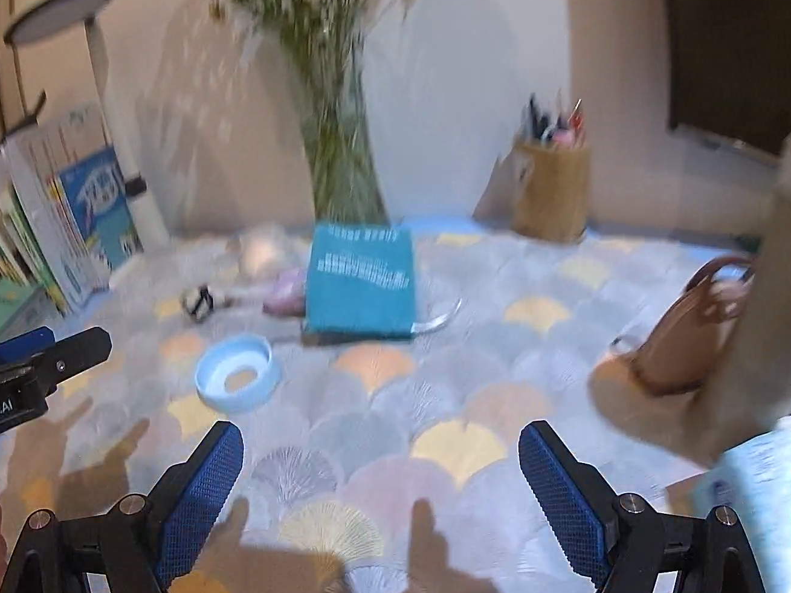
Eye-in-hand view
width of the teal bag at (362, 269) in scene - 8.6 cm
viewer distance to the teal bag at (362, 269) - 30.1 cm
